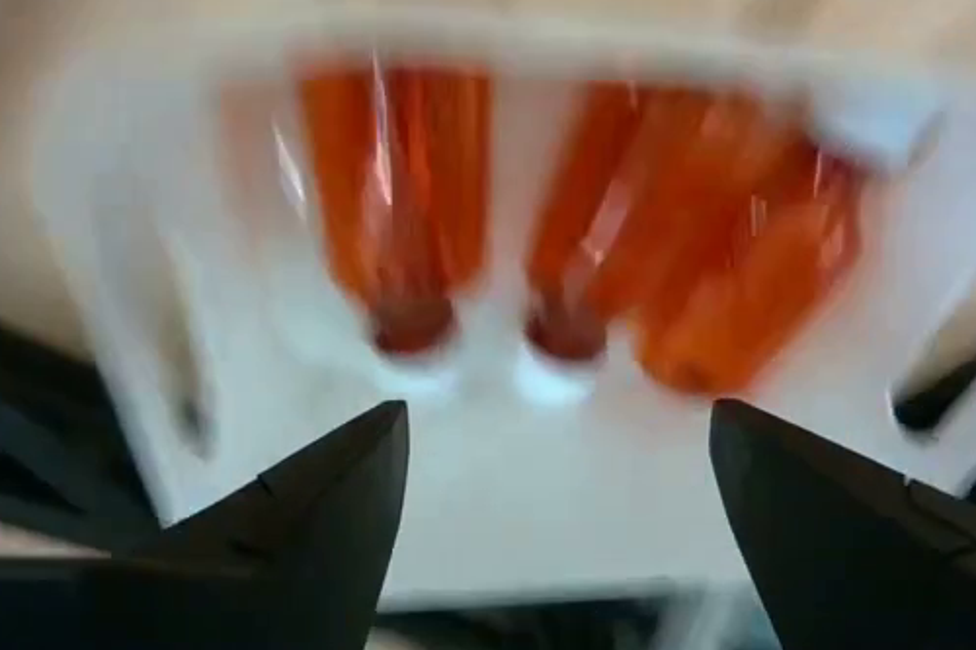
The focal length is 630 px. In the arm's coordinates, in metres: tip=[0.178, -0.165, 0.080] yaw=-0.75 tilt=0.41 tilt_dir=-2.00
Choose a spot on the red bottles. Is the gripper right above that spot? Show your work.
Red bottles: pixel (559, 209)
Where the gripper would land: (499, 164)
Gap right in the picture ~ 0.016 m
Gap up in the picture ~ -0.013 m
Picture right, in the arm's axes = (cos(yaw), sin(yaw)) = (cos(-0.75), sin(-0.75)) = (0.732, -0.682)
Picture up, in the arm's axes = (-sin(yaw), cos(yaw)) = (0.682, 0.732)
Move = gap right * picture right + gap up * picture up = 0.016 * (0.732, -0.682) + (-0.013) * (0.682, 0.732) = (0.003, -0.020) m
Target = tip + move = (0.178, -0.165) + (0.003, -0.020) = (0.181, -0.185) m
Distance to move = sqrt(0.003**2 + (-0.020)**2) = 0.02022 m
Lined up (within 0.02 m)? 0.02022 >= 0.02, so no
